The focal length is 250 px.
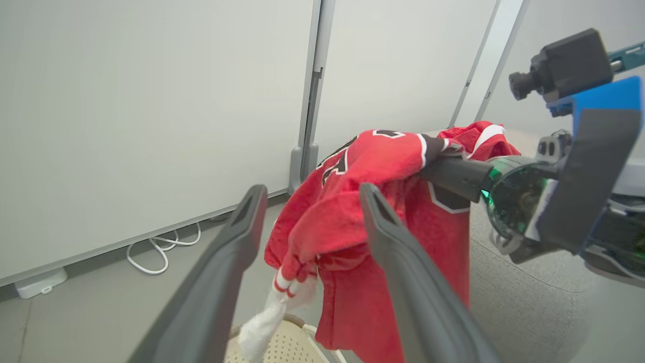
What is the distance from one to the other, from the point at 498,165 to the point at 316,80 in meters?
0.714

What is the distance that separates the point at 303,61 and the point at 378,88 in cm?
36.5

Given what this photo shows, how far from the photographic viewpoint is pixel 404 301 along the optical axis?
65 millimetres

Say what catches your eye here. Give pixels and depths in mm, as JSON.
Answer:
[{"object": "jersey", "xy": [382, 160], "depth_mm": 137}]

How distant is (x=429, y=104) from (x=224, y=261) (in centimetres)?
131.9

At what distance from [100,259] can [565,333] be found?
0.978m

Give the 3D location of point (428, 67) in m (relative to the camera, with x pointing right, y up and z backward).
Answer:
(0.460, 0.496, -1.059)

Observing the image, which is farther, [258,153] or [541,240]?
[258,153]

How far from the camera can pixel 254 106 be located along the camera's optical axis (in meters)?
0.682

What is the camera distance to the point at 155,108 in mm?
529

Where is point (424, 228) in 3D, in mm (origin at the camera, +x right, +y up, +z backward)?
(72, -33, -176)

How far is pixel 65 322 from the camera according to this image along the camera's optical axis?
0.504 metres

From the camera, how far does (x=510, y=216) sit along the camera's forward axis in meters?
0.127

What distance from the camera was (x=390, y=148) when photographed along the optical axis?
143 mm

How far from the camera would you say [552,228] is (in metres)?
0.107

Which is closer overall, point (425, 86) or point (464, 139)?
point (464, 139)

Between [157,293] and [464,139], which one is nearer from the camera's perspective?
[464,139]

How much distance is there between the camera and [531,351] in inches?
13.38
